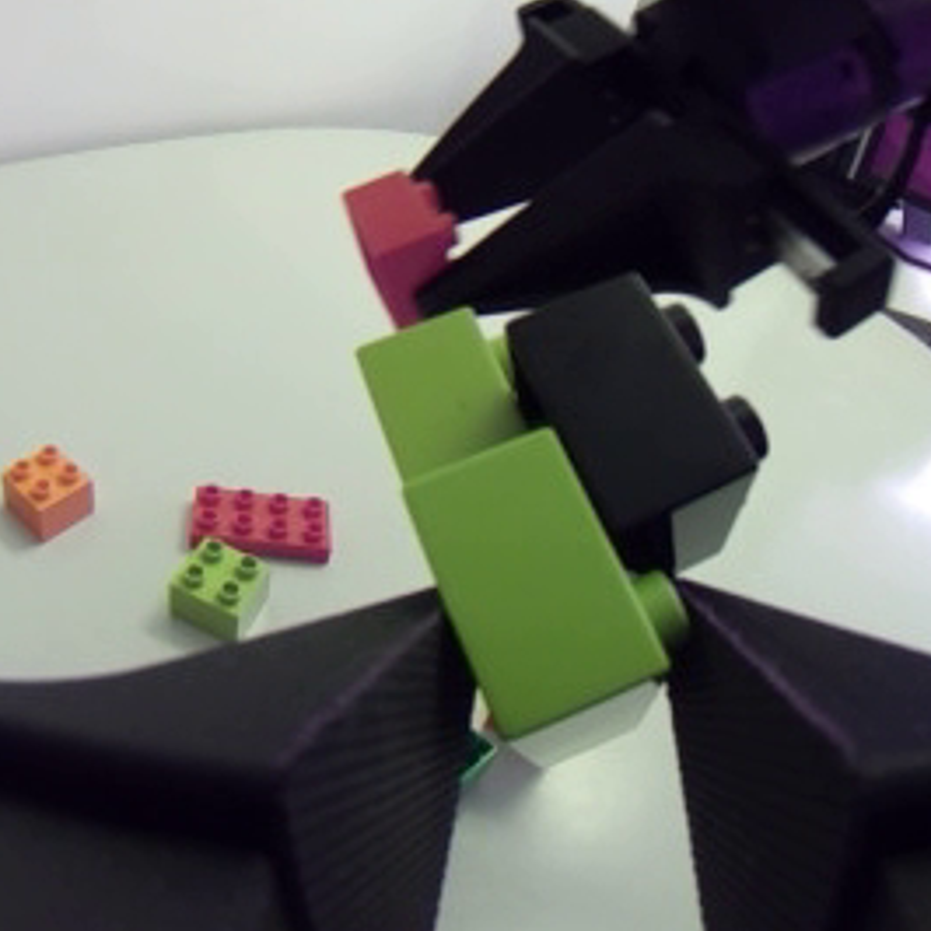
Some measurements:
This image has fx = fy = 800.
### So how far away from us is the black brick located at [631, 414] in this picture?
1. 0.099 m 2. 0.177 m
1

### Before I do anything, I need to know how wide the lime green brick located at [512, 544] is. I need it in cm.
2.0 cm

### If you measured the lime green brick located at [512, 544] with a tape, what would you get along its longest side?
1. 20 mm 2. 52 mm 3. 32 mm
3

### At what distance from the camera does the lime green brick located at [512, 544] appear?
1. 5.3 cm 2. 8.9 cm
2

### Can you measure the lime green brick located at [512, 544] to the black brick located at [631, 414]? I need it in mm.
22 mm

